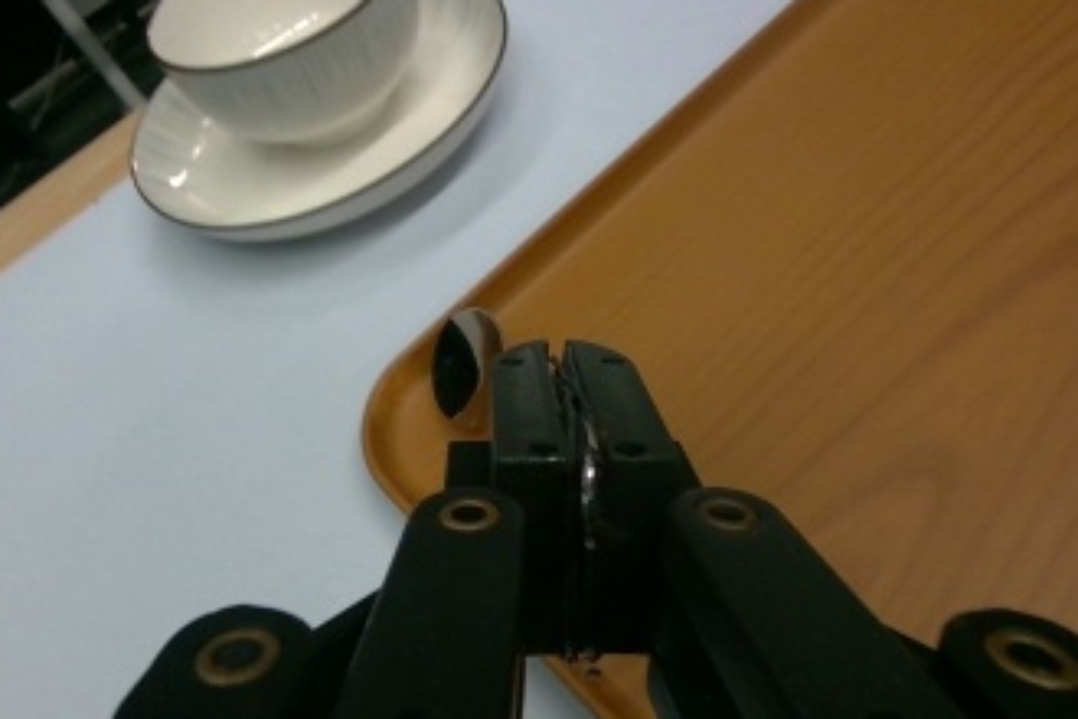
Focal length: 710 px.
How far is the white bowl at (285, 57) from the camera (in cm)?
27.0
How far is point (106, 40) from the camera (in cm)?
184.4
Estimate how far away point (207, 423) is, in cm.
27.0
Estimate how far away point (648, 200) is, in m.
0.263
